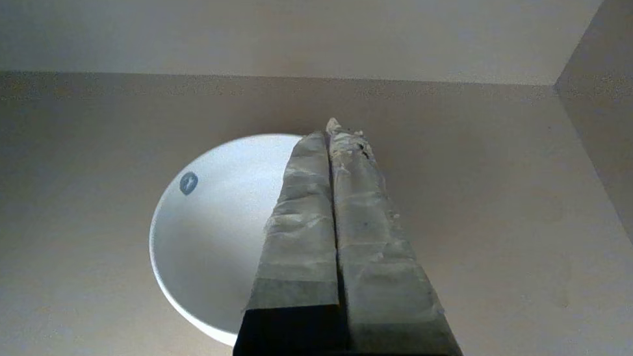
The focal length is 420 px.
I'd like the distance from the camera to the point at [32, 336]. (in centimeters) 22.8 centimeters.
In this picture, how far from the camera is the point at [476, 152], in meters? 0.312 meters.
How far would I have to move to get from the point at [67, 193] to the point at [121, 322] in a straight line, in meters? 0.116 meters.
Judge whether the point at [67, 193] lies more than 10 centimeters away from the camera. Yes.
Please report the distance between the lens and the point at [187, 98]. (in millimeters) 357 millimeters.
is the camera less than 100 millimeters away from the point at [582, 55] No.
